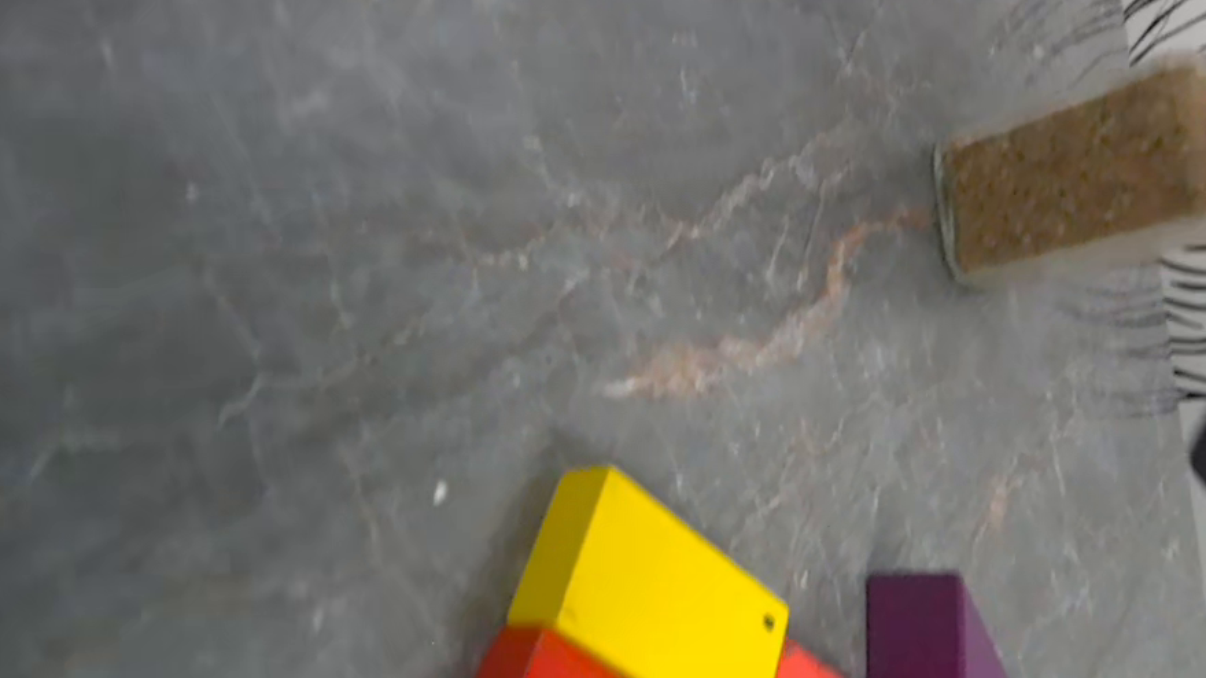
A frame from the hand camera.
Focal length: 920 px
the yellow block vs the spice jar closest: The yellow block.
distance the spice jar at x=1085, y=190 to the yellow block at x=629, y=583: 8 inches.
